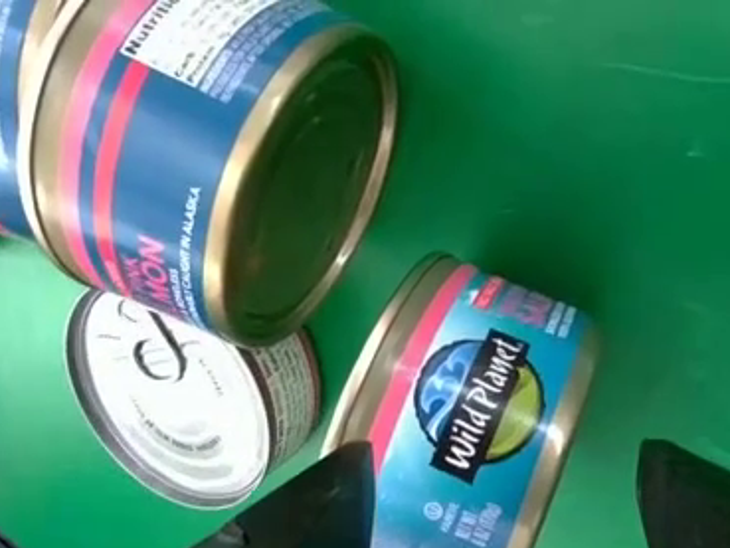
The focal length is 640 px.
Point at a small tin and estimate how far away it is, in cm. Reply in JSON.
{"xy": [471, 372], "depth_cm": 12.6}
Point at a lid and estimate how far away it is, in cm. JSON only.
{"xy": [165, 384], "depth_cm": 21.4}
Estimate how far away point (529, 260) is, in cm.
18.0
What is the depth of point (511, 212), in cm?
17.6
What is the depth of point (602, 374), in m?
0.185
